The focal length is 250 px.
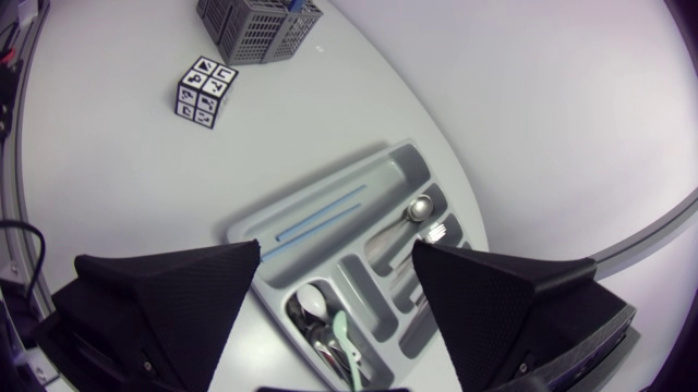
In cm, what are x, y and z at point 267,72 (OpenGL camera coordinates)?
(-12.4, 19.4, -38.9)

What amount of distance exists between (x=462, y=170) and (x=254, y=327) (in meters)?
0.664

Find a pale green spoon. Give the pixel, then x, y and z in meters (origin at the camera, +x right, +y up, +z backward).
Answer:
(344, 341), at (0.006, -0.193, -0.259)

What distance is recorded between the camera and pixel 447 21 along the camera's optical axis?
21.06 inches

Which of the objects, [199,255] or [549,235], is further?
[549,235]

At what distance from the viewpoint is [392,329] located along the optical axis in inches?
10.84

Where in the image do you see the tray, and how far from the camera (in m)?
(262, 222), 0.253 m

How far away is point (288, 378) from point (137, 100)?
396 millimetres

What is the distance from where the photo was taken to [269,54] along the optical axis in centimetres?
37.6

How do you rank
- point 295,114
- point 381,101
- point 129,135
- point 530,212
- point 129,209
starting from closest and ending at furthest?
1. point 129,209
2. point 129,135
3. point 295,114
4. point 381,101
5. point 530,212

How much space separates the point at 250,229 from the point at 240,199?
5.2 cm

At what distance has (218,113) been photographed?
27.4 centimetres

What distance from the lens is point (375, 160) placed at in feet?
1.229

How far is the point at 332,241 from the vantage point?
12.85 inches

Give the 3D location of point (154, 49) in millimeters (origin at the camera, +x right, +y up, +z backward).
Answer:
(-298, 217, -273)

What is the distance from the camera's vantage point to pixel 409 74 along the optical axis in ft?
2.253

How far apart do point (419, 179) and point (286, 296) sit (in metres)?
0.322

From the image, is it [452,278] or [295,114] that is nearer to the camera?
[452,278]

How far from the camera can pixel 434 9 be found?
53.8cm

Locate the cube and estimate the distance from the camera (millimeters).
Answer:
(205, 89), 240 millimeters
